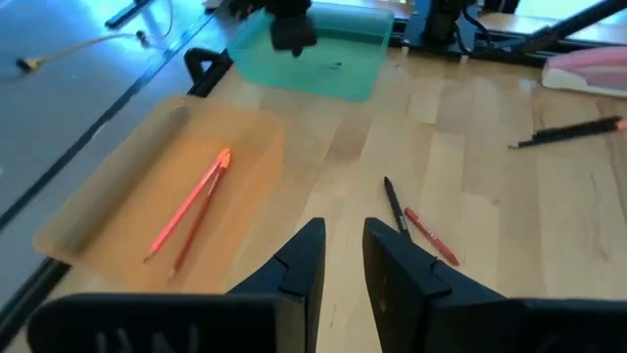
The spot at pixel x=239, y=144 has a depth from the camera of 48 centimetres.
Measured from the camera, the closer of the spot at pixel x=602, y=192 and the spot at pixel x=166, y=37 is the spot at pixel x=602, y=192.
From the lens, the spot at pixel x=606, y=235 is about 37 centimetres away.
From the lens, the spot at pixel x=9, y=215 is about 151 centimetres away.
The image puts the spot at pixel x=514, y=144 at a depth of 46 centimetres.
